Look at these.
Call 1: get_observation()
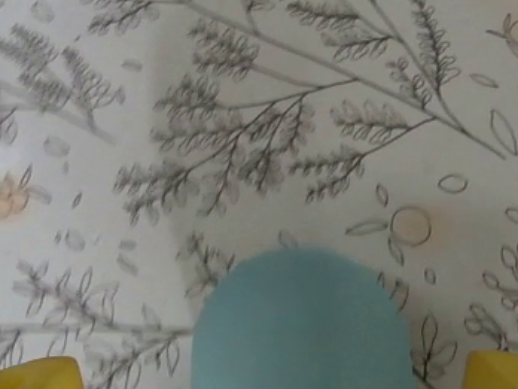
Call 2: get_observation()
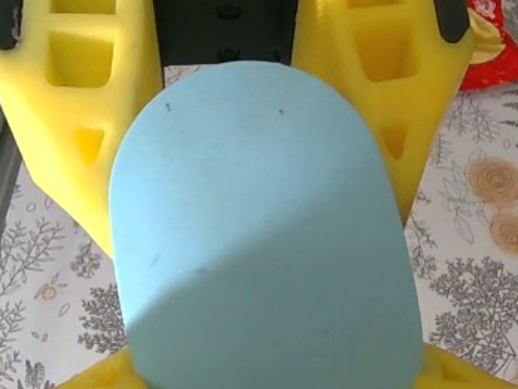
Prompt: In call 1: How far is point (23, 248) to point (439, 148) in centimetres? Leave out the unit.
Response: 10.1

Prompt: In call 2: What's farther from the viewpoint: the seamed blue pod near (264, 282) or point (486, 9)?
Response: point (486, 9)

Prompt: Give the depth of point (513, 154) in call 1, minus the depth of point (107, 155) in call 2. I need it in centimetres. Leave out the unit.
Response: 4.6

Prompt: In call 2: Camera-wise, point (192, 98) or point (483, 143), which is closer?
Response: point (192, 98)

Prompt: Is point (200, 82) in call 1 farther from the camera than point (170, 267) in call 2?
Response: Yes.

